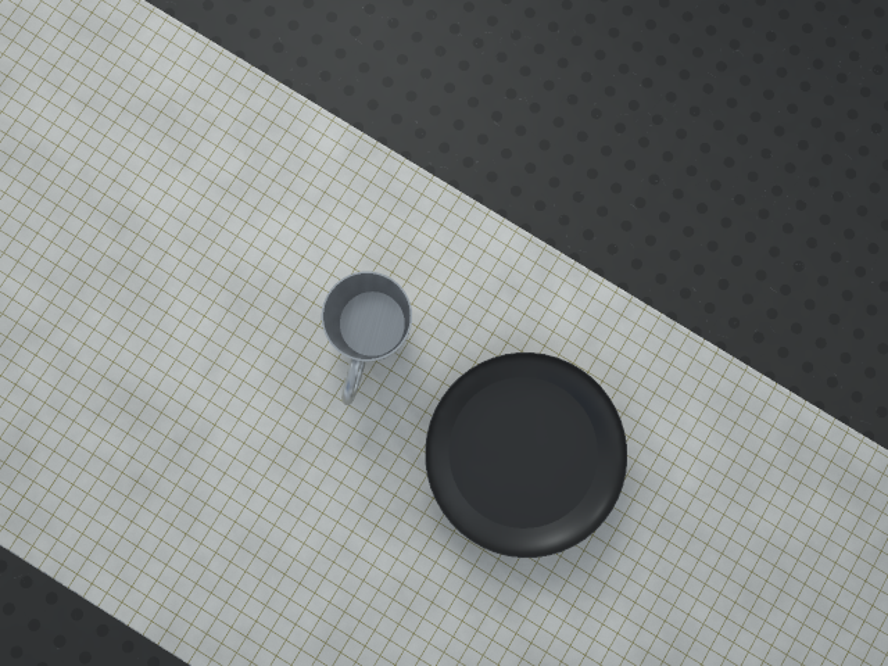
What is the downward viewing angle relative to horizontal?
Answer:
84 deg
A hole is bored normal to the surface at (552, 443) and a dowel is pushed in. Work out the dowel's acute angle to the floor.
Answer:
90 deg
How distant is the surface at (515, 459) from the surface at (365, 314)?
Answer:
0.199 m
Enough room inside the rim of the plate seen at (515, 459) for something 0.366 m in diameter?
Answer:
nope
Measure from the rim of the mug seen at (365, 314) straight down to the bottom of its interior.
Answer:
0.062 m
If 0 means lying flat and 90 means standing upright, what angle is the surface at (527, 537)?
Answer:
30 deg
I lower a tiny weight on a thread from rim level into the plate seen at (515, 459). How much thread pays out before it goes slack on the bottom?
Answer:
0.019 m
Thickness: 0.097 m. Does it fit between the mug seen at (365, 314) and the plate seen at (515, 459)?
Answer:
nope
